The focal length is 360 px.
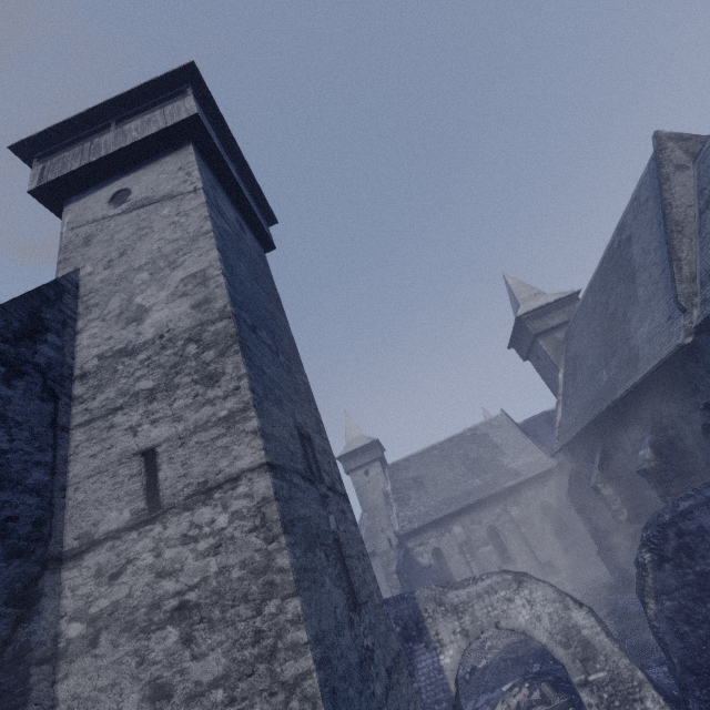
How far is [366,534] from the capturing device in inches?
1369

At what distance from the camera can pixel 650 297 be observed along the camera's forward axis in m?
11.1

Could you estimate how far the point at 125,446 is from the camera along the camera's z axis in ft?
14.4

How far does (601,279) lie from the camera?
16281 mm

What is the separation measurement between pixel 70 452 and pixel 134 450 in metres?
1.00

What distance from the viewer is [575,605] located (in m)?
9.08

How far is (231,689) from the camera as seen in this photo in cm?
301

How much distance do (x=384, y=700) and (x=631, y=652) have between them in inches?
511

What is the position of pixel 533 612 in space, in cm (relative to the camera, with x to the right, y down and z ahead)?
(464, 673, 926)

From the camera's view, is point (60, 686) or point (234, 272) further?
point (234, 272)

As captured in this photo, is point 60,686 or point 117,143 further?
point 117,143

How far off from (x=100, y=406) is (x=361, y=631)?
4411 millimetres

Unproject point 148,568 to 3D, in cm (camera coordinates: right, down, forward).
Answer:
(-212, 219, 364)

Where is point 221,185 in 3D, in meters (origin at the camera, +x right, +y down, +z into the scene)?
(-3.16, -4.00, 8.39)

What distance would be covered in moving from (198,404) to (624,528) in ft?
57.0

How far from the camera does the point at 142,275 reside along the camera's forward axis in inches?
228

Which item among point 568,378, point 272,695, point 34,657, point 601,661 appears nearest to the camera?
point 272,695

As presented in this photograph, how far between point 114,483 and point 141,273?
3.36 m

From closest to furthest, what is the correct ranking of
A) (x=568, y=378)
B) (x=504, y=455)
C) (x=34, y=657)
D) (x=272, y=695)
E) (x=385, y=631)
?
(x=272, y=695) < (x=34, y=657) < (x=385, y=631) < (x=568, y=378) < (x=504, y=455)

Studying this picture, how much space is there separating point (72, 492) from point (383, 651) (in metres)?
4.44

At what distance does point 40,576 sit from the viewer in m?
3.65

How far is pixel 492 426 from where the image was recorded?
108ft
